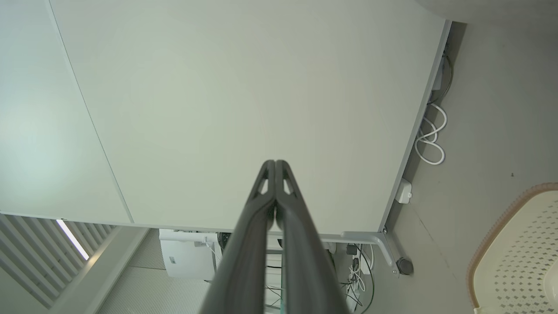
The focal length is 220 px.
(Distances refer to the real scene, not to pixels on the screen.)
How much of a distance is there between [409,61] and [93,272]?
136.70 inches

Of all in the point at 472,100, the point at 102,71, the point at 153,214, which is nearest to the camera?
the point at 472,100

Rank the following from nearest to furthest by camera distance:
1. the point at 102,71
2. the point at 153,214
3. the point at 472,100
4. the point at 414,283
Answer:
the point at 472,100, the point at 102,71, the point at 414,283, the point at 153,214

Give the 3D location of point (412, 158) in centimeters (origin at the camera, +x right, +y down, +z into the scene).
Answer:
(54.4, 1.6, 85.3)

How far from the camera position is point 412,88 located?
26.06 inches

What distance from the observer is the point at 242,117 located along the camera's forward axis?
730mm

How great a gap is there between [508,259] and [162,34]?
95.9 centimetres

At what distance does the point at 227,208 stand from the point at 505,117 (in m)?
0.950

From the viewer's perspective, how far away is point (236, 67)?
650mm

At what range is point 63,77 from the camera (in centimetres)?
66.5

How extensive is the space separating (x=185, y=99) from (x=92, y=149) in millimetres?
459

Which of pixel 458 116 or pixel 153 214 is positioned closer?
pixel 458 116

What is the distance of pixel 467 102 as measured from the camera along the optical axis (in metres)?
0.590

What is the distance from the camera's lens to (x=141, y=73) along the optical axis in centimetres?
66.1

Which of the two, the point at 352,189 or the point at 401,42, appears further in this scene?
the point at 352,189

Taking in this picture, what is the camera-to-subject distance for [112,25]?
59.2 cm

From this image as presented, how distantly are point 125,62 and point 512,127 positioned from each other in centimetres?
104.8

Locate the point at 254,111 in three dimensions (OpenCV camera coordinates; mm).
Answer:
(-79, -145, 719)

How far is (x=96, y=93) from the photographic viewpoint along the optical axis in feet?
2.272

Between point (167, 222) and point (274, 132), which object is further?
point (167, 222)

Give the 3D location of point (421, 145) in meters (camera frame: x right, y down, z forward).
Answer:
(0.547, -0.036, 0.799)

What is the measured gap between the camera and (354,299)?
140.2 cm

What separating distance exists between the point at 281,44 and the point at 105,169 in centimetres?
84.8
